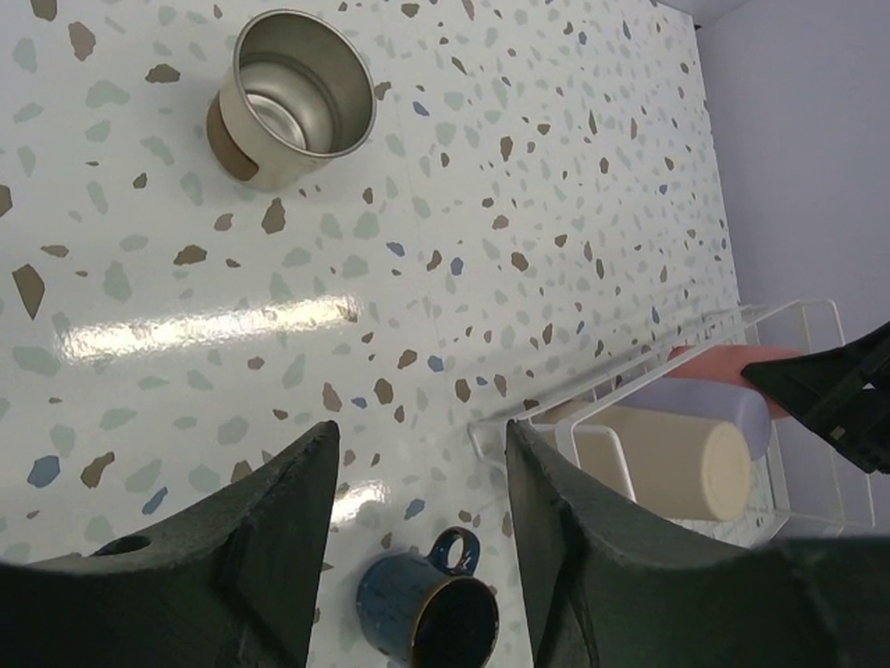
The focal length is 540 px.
How far off is the cup near 419,615 from the hand's fingertips? In millimetres, please. Leave out the unit. Answer: 197
